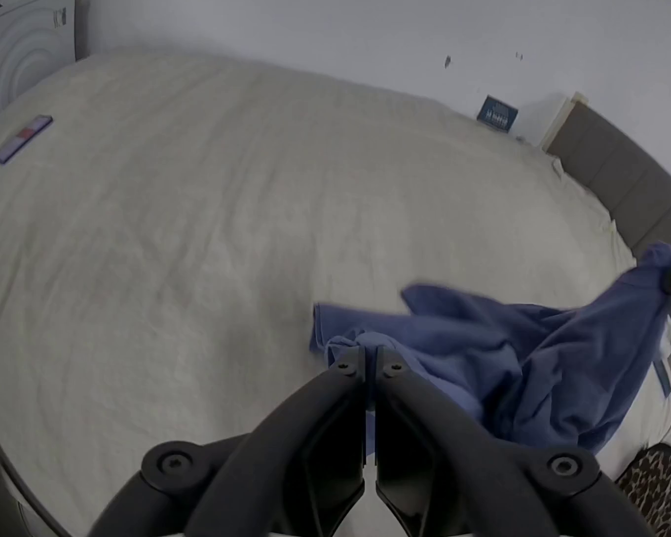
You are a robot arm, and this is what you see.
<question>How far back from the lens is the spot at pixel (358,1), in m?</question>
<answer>Somewhere near 0.637 m.</answer>
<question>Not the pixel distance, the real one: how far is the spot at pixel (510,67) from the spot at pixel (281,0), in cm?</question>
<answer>I get 91.6 cm.</answer>
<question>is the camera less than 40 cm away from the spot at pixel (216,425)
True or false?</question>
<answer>True.</answer>
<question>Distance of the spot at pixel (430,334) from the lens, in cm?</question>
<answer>Looks like 28.0 cm.</answer>
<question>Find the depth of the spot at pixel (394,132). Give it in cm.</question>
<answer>Approximately 59.2 cm.</answer>
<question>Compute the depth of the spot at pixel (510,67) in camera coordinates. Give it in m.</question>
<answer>The depth is 0.750 m.</answer>
